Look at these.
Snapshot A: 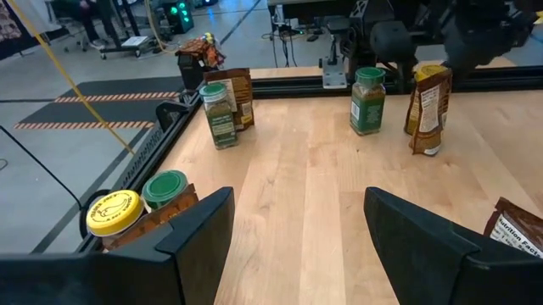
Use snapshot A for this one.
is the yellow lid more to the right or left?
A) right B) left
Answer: B
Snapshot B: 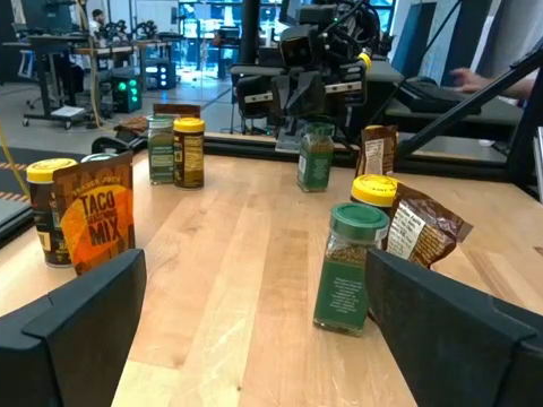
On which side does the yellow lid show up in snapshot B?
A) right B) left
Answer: A
